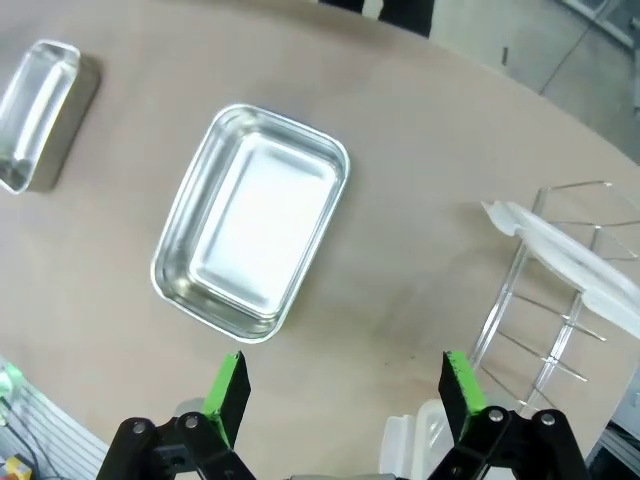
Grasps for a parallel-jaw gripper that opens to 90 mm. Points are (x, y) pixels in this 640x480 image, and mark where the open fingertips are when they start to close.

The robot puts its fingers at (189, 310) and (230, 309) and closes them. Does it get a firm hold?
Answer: No

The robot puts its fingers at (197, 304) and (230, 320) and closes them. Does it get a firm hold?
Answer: No

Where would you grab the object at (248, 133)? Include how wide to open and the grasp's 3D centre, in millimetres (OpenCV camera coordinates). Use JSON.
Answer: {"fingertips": [[187, 164], [211, 225]], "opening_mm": 64, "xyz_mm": [-113, -50, 323]}

